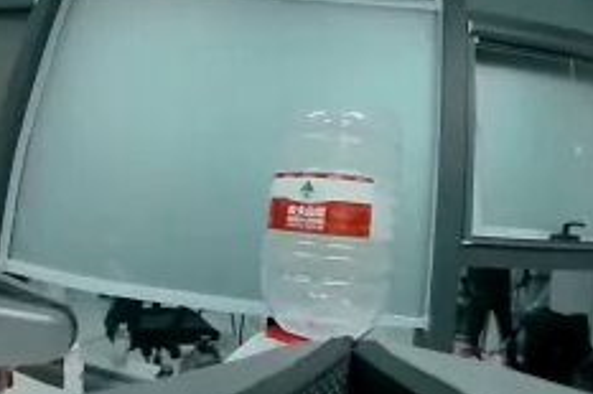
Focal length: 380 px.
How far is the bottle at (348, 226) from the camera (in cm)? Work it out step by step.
Actual span ≈ 20.8 cm
Opposite edges: (268, 219), (392, 230)
Span in pixels = sqrt((392 - 268)^2 + (230 - 219)^2) = 124 px
Distance = focal length * actual span / span in pixels = 380 * 20.8 / 124 = 63.7 cm
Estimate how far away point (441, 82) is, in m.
1.313
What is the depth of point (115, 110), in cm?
130.3
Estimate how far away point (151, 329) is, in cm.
129.5
